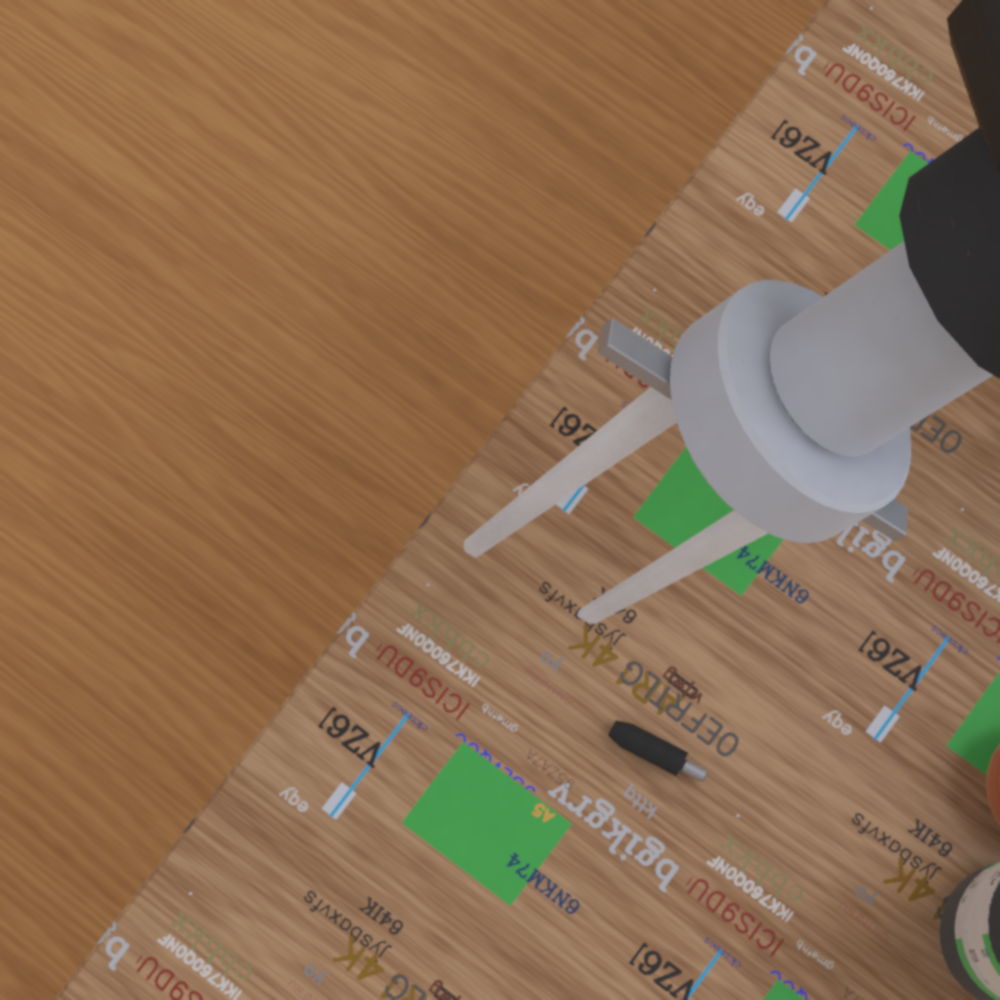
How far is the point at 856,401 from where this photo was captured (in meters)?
0.732

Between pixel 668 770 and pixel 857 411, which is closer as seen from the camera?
pixel 857 411

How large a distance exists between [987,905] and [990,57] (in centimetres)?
37.5

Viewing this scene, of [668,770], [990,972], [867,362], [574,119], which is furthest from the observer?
[574,119]

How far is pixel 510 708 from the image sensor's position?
3.426 ft

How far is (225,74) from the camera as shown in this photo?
1.820 metres

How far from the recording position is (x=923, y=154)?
109.0 cm

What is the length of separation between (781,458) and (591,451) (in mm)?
81

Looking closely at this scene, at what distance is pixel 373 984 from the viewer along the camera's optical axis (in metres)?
1.022

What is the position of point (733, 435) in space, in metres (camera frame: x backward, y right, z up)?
(-0.740, 0.070, 0.019)

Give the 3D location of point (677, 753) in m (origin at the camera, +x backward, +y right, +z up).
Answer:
(-1.029, 0.073, -0.105)

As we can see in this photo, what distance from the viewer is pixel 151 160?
1807 millimetres

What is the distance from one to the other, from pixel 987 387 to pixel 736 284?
0.382ft

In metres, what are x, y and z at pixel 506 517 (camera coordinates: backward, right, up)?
(-0.836, 0.002, -0.006)

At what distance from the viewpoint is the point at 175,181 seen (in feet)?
5.918

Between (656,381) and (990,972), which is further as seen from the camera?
(990,972)

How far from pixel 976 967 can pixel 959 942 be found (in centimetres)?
2.1

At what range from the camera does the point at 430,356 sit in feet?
5.819

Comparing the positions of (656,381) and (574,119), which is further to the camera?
(574,119)

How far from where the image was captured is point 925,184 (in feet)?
2.280

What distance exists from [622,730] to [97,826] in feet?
2.512

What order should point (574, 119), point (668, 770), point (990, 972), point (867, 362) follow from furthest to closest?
point (574, 119)
point (668, 770)
point (990, 972)
point (867, 362)

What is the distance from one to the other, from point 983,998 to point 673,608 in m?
0.203
